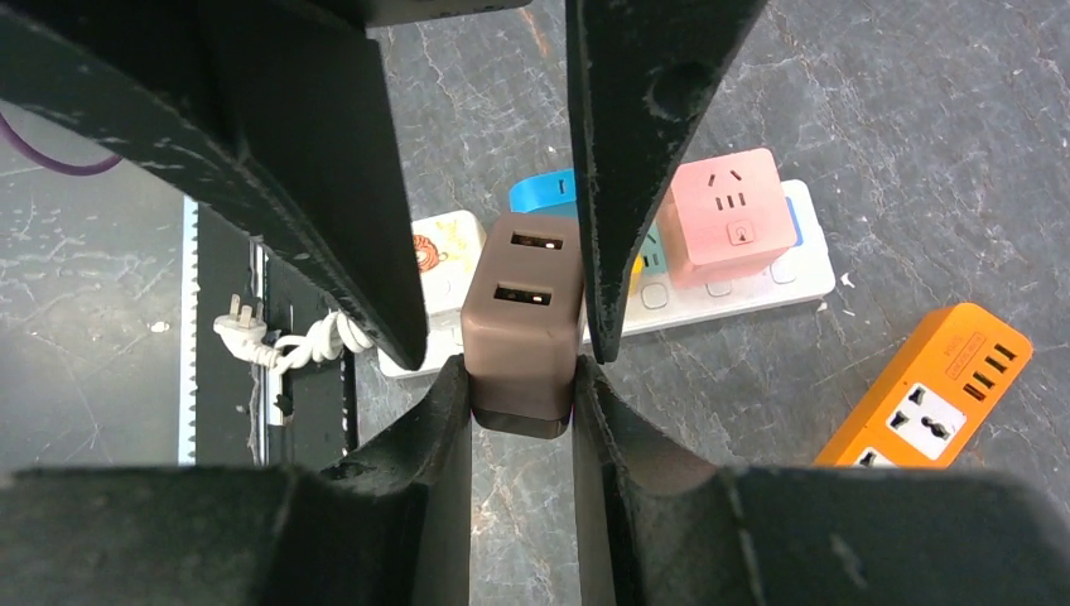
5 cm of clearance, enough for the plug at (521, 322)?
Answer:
Yes
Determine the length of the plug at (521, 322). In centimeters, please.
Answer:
5.5
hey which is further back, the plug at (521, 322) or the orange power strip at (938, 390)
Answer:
orange power strip
